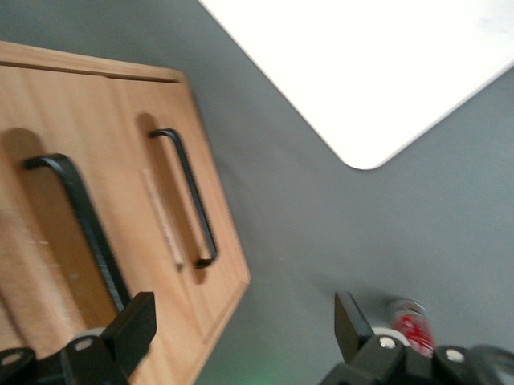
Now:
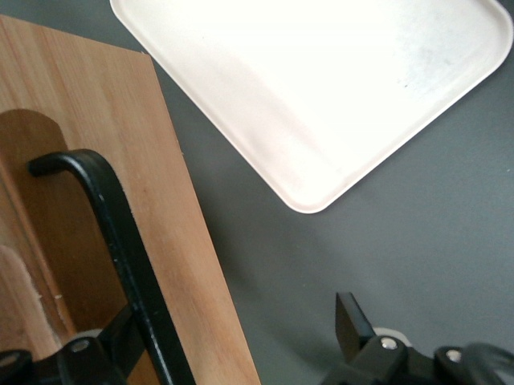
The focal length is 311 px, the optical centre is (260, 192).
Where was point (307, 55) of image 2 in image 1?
[376, 23]
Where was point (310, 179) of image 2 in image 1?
[369, 138]
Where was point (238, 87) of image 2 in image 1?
[307, 51]
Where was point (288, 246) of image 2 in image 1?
[341, 201]
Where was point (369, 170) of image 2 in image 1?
[425, 130]
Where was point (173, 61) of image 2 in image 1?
[241, 23]
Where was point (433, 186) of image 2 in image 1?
[480, 145]
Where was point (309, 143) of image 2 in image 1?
[371, 105]
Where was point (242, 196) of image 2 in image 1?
[299, 155]
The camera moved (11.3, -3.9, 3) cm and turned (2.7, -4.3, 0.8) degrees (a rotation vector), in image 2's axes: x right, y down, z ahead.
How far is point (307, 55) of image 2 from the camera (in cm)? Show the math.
In image 1: (376, 23)
Lens distortion: small
Corrected for the turn = (376, 23) rotated by (-2.7, 4.3, -0.8) degrees = (398, 35)
Disparity in x = 398 − 307 = 91 px
Pixels from centre = 398 − 260 = 138 px
Depth = (focal length × move right − pixels from centre × move ahead) / disparity = (311 × 11.3 − 138 × 3) / 91 = (3514.3 − 414) / 91 = 3100.3 / 91 = 34.1 cm
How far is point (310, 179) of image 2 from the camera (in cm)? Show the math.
In image 1: (369, 138)
Lens distortion: small
Corrected for the turn = (369, 138) rotated by (-2.7, 4.3, -0.8) degrees = (394, 150)
Disparity in x = 394 − 310 = 84 px
Pixels from centre = 394 − 260 = 134 px
Depth = (focal length × move right − pixels from centre × move ahead) / disparity = (311 × 11.3 − 134 × 3) / 84 = (3514.3 − 402) / 84 = 3112.3 / 84 = 37.1 cm
